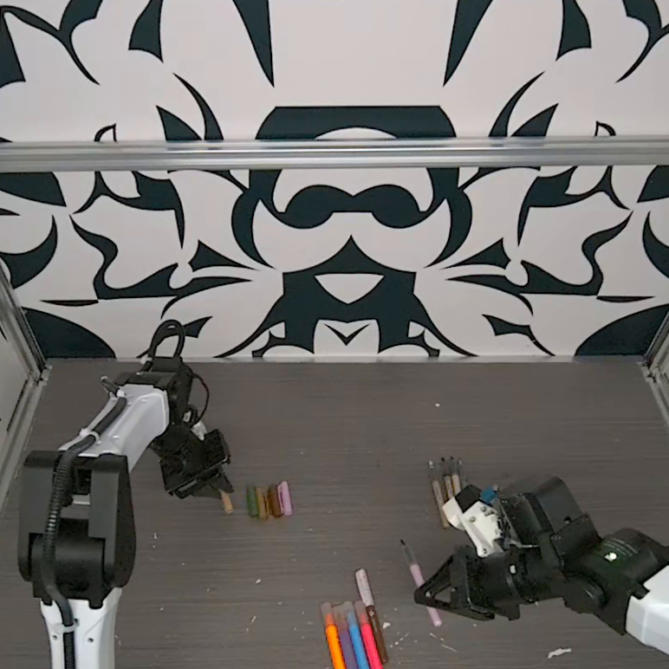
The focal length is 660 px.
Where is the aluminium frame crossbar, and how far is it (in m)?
(236, 153), 0.972 m
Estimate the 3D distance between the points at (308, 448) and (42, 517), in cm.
56.2
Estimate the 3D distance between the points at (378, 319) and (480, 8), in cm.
51.8
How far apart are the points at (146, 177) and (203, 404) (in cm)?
36.6
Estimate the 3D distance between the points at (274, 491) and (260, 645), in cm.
24.5
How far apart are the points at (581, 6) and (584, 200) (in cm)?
28.7
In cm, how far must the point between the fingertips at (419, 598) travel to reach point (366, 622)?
15.2
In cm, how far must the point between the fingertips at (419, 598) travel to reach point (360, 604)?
16.4
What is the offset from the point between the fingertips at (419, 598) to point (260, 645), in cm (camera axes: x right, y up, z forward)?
-19.9, -9.4, 11.8
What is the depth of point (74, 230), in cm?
106.3
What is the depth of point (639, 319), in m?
1.210
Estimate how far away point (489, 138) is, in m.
0.956
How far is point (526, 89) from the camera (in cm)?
90.0
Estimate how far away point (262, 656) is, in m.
0.894
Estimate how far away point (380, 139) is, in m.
0.945
